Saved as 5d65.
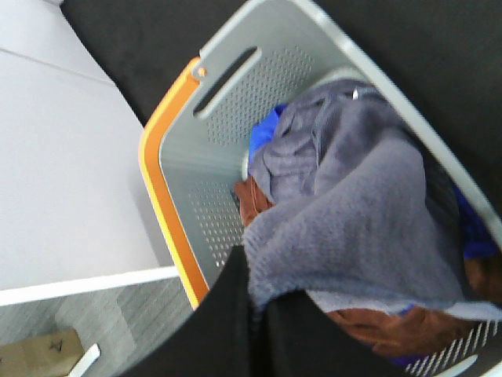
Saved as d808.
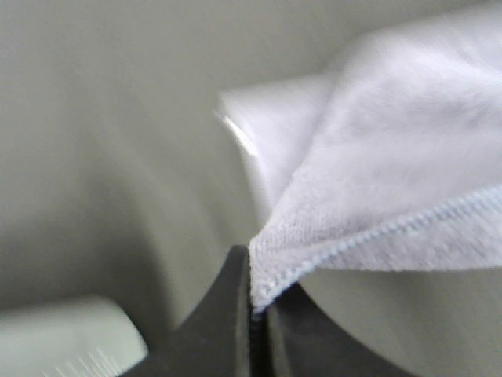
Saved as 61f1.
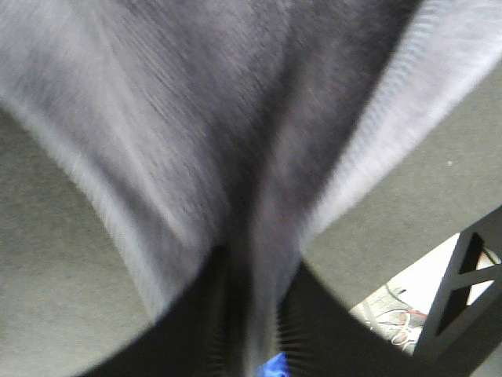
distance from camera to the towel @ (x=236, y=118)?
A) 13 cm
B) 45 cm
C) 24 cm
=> A
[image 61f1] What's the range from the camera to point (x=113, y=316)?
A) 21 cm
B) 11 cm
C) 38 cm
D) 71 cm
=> A
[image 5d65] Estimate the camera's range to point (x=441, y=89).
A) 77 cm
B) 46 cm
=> B
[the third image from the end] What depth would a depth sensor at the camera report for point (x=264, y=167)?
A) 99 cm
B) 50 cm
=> B
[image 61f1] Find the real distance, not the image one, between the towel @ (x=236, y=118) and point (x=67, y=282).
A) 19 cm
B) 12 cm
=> B
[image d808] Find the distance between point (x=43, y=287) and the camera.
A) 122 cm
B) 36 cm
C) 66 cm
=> B
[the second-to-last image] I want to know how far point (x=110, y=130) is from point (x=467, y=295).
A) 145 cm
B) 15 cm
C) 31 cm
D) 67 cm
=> C
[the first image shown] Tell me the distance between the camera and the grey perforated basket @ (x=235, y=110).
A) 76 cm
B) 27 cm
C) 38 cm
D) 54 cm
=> D
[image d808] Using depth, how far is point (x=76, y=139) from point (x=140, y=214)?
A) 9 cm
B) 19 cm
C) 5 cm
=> A
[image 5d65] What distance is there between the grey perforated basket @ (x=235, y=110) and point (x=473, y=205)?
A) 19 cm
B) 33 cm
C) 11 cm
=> B
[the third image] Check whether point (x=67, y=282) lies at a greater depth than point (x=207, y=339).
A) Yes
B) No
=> A
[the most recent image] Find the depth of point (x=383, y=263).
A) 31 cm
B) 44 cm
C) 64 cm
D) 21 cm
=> D
